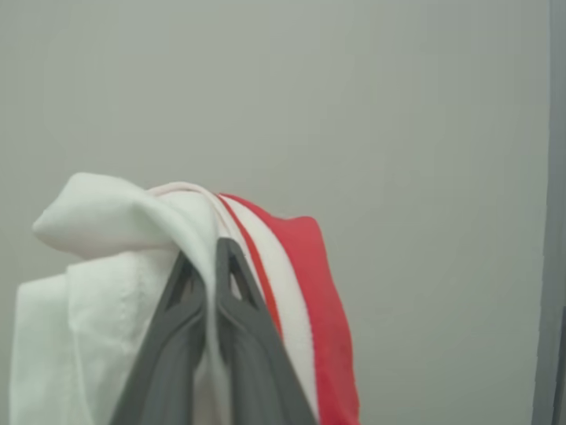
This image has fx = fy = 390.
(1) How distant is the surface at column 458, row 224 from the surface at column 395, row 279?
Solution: Roughly 104 millimeters.
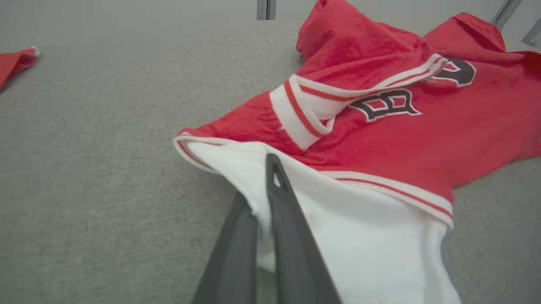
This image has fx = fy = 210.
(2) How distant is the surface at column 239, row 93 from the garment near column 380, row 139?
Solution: Roughly 123 millimeters.
